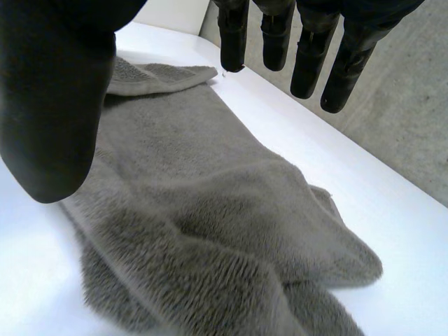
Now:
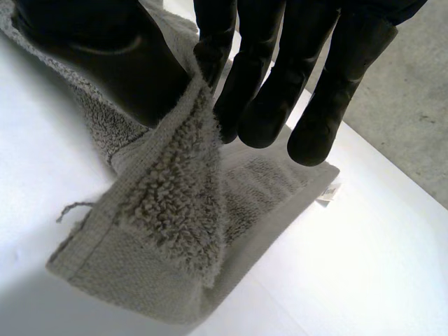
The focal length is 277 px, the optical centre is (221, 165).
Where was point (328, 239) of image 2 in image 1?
out of view
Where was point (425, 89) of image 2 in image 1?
out of view
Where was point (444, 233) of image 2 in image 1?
out of view
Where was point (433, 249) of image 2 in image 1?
out of view
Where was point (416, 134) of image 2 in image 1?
out of view
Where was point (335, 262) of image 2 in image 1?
out of view
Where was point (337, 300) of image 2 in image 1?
out of view
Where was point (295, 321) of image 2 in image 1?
out of view
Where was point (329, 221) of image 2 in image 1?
out of view
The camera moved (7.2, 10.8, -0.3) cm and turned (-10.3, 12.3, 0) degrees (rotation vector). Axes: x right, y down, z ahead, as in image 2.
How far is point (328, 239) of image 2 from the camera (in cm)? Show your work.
Match in image 1: out of view, so can't triangulate
Depth ≈ 27.0 cm
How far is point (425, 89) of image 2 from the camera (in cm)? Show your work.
Match in image 1: out of view, so can't triangulate
Depth ≈ 53.7 cm
